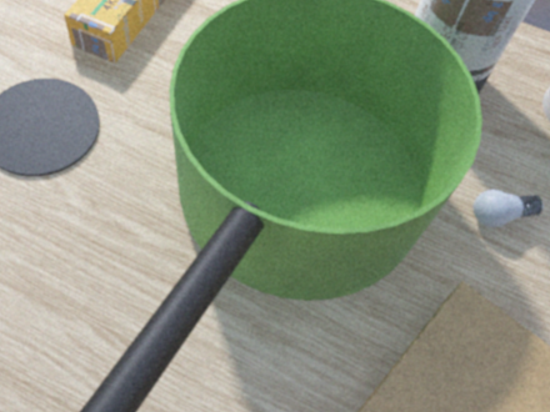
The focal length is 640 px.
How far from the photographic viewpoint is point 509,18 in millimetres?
471

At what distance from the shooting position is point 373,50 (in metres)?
0.499

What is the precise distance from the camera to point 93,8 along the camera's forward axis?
53.5cm

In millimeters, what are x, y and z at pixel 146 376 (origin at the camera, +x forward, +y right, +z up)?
(299, -60, -80)

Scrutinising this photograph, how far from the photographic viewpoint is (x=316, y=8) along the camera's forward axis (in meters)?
0.478

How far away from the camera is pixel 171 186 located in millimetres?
503

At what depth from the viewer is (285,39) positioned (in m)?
0.503

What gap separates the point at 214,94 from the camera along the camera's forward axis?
50.9cm

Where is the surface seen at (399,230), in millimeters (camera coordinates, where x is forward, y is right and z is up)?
(385, 72, -14)

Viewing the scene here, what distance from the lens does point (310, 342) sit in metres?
0.454

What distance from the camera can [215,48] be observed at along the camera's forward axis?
0.466 m
